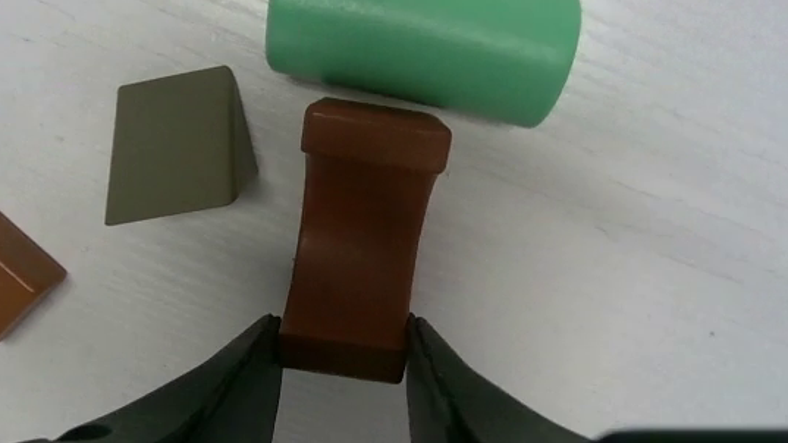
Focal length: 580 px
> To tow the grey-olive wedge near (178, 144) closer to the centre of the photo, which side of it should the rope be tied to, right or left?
Right.
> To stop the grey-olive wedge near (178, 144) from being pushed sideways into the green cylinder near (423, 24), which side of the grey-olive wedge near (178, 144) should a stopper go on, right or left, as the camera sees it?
Right.
